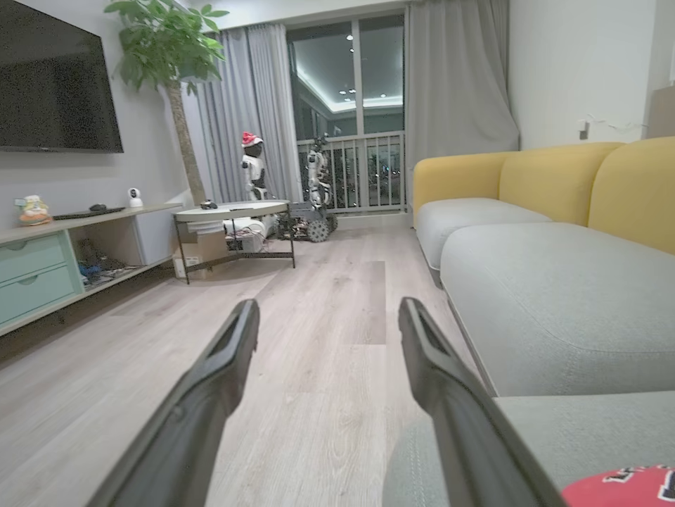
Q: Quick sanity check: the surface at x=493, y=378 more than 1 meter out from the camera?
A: Nope.
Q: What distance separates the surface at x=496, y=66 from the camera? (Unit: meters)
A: Around 3.245 meters.
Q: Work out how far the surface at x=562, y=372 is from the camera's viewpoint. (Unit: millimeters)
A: Around 599 millimeters.
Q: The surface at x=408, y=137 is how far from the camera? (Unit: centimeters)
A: Around 357.6 centimeters.
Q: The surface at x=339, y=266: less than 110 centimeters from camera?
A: Nope.
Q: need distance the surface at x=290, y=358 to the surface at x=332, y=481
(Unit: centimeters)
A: Around 55.4 centimeters.
